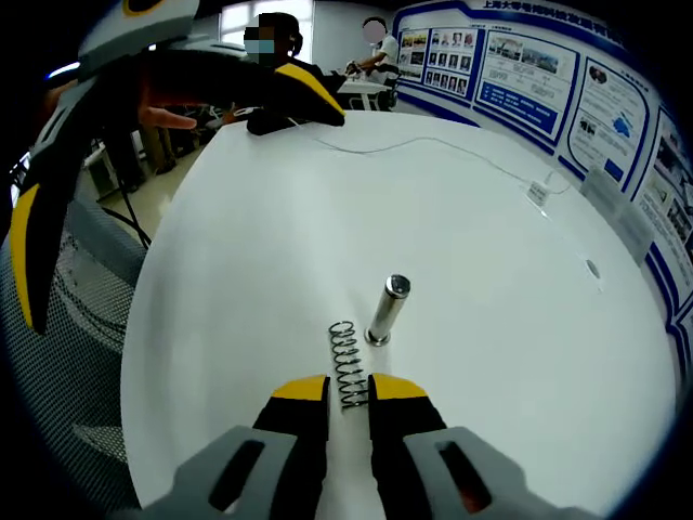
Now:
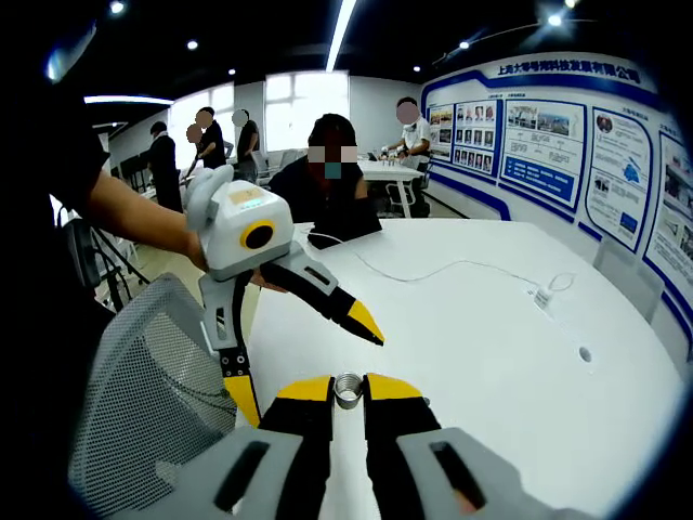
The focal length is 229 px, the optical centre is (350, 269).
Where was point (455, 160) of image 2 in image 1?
[426, 82]
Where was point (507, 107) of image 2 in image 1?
[489, 37]
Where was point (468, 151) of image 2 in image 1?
[441, 73]
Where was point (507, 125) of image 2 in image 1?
[487, 53]
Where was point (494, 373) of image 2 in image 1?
[497, 264]
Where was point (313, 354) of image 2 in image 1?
[225, 237]
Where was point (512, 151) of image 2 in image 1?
[491, 77]
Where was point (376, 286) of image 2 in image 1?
[323, 159]
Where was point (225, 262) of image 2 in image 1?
moved
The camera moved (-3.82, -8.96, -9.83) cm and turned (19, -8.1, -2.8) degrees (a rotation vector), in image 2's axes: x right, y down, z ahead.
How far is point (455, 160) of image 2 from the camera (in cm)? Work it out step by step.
In image 1: (426, 82)
Lens distortion: too large to triangulate
Estimated depth ≈ 315.5 cm
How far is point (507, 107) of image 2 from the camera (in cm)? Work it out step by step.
In image 1: (489, 37)
Lens distortion: too large to triangulate
Estimated depth ≈ 171.4 cm
